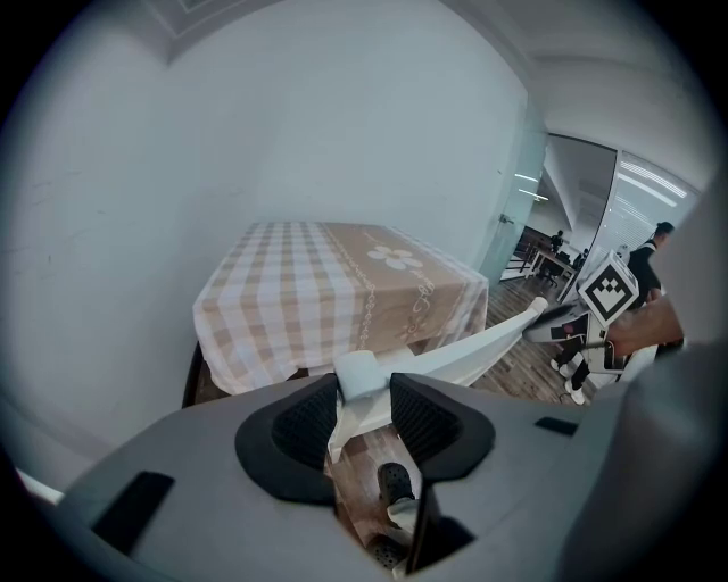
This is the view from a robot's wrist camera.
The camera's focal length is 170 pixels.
nearer item, the surface at column 455, row 206 vs the surface at column 341, row 348	surface at column 341, row 348
further back: the surface at column 431, row 399 or the surface at column 411, row 326	surface at column 411, row 326
range to the surface at column 395, row 327 (millimetres)	454
